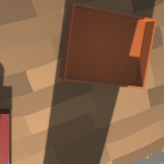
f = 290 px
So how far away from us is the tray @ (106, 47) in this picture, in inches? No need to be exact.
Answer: 14in.
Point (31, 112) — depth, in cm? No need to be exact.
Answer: 36cm.
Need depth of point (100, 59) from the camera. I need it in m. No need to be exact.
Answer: 0.37m.
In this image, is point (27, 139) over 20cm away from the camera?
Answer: Yes.
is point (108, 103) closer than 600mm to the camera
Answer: Yes.
